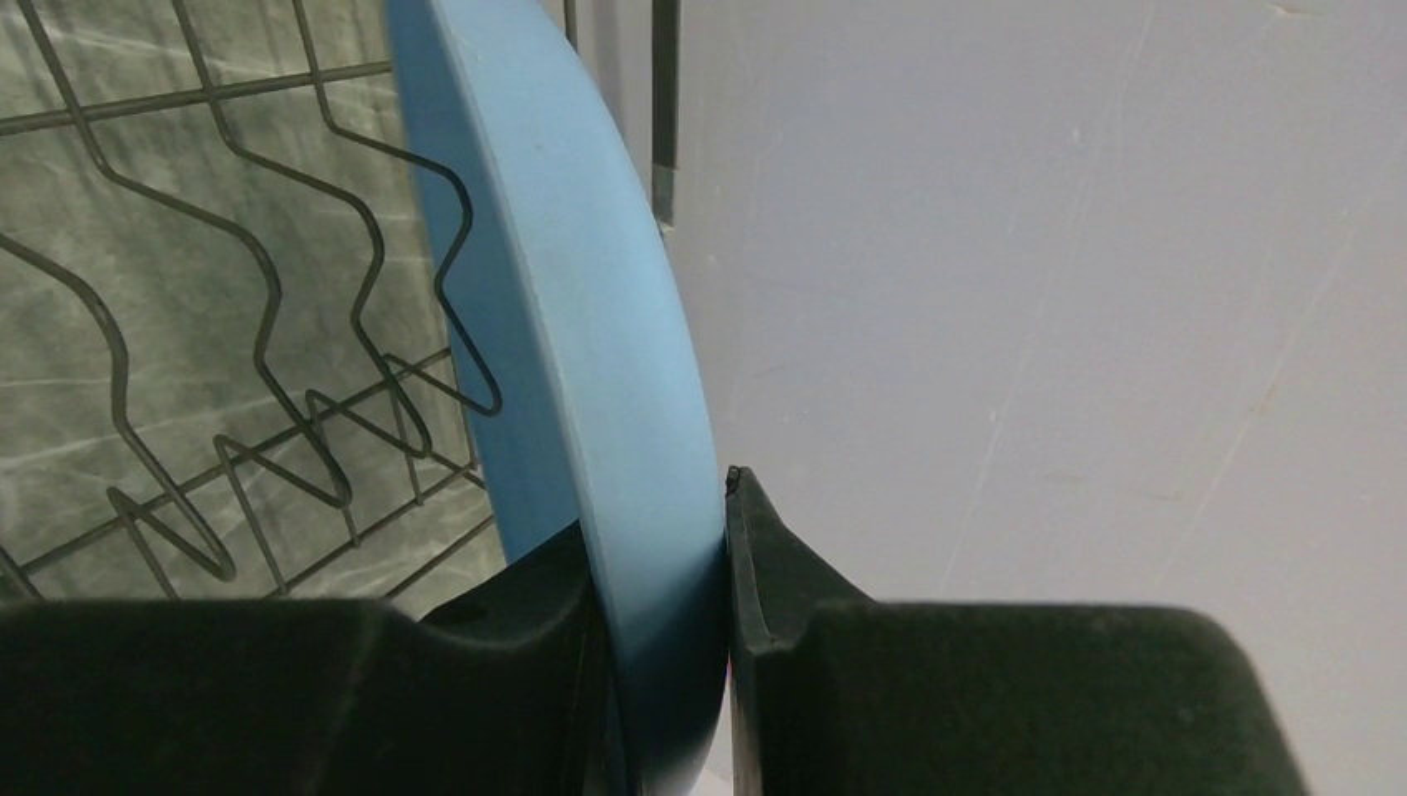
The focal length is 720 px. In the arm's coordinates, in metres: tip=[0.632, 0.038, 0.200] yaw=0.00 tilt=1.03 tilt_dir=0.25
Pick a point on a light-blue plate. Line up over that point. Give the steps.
Light-blue plate: at (564, 297)
Going straight down, the gripper lands at: (212, 272)
Offset right in the picture ≈ -0.036 m (as if seen from straight overhead; perspective puts the point's pixel right of the landing spot)
Offset up in the picture ≈ 0.065 m (as if seen from straight overhead; perspective puts the point's pixel below the landing spot)
Picture right, in the arm's axes = (cos(yaw), sin(yaw)) = (cos(0.00), sin(0.00)) = (1.000, 0.000)
Picture up, in the arm's axes = (-sin(yaw), cos(yaw)) = (0.000, 1.000)
Move = offset right × picture right + offset up × picture up = -0.036 × (1.000, 0.000) + 0.065 × (0.000, 1.000) = (-0.036, 0.065) m
New position = tip + move = (0.632, 0.038) + (-0.036, 0.065) = (0.596, 0.103) m
Length of the move = √((-0.036)² + 0.065²) = 0.074 m
Lined up to begin with (within 0.02 m)? 0.074 ≥ 0.02, so no
